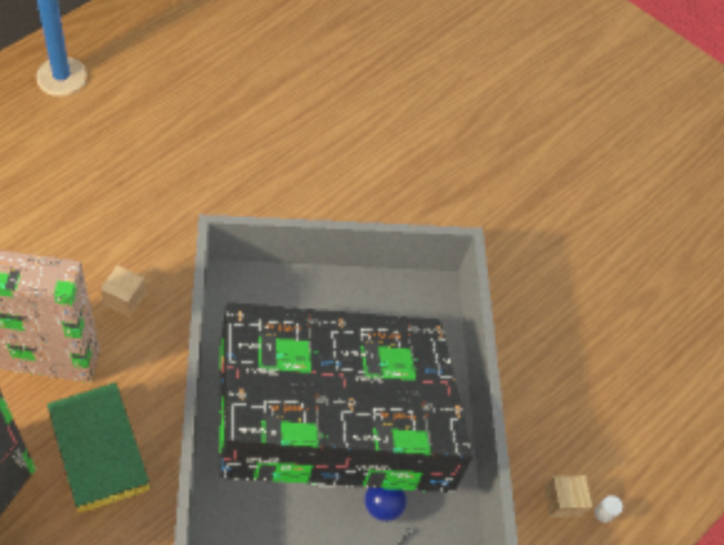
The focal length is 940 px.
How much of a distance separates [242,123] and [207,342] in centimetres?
30.7

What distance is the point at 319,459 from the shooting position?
0.816 m

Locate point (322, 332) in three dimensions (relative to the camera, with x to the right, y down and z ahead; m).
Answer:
(-0.040, 0.058, 0.906)

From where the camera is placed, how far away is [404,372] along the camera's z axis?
2.925 ft

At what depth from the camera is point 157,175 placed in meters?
1.092

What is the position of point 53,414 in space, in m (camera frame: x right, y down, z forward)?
(-0.304, 0.140, 0.894)

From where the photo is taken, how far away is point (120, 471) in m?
0.874

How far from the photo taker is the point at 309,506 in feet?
2.977

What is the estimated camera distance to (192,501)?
892mm

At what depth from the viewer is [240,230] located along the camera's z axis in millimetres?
991

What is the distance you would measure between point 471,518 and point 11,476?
44.0 cm

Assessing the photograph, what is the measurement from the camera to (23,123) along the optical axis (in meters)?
1.105
